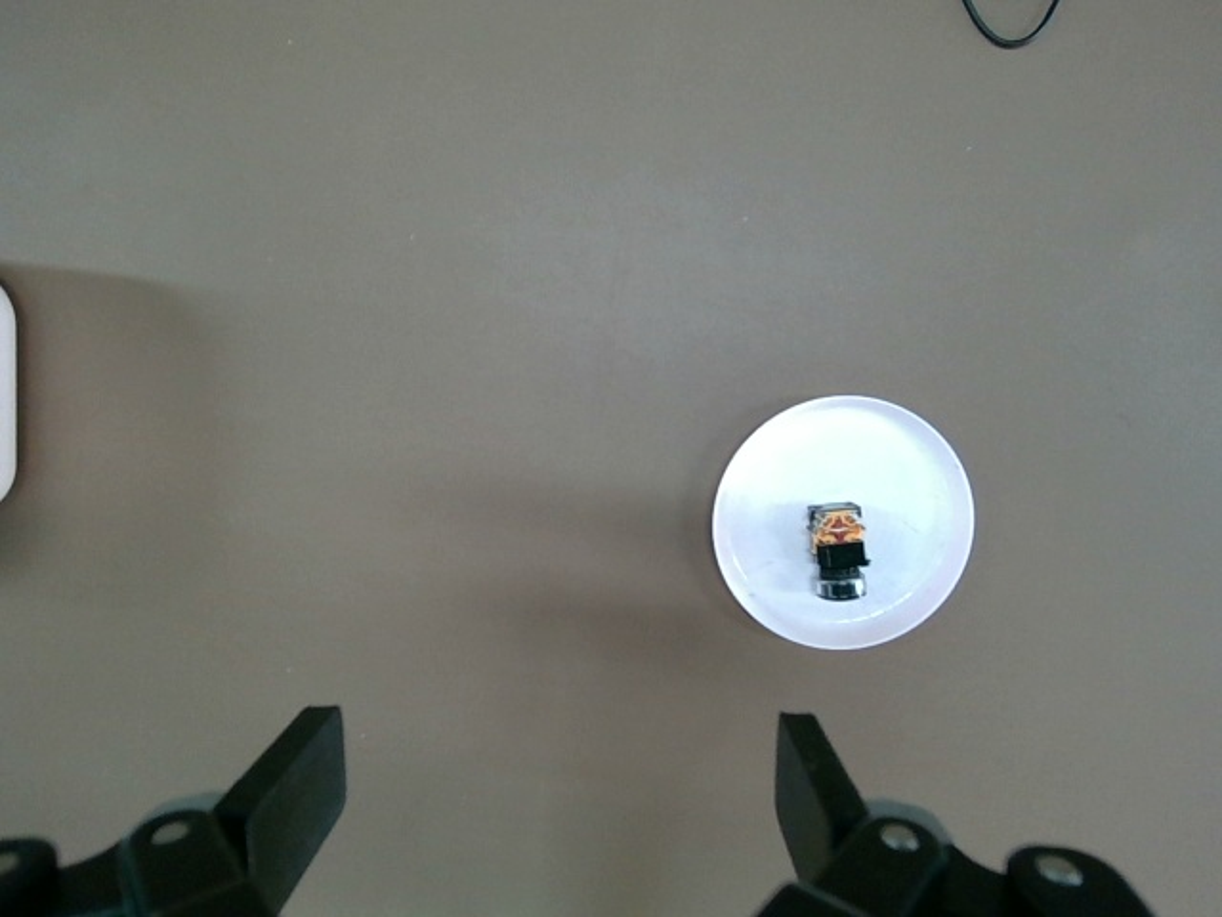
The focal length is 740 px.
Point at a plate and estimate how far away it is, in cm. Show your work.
Pixel: (860, 449)
Edge pixels: (713, 522), (972, 522)
Size in the image = 972 - 713 = 259 px
Real size ≈ 18.5 cm
Depth = focal length * real size / size in the image = 740 * 18.5 / 259 = 52.9 cm
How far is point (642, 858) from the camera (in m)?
0.58
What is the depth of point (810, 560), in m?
0.55
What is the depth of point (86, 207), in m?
0.55
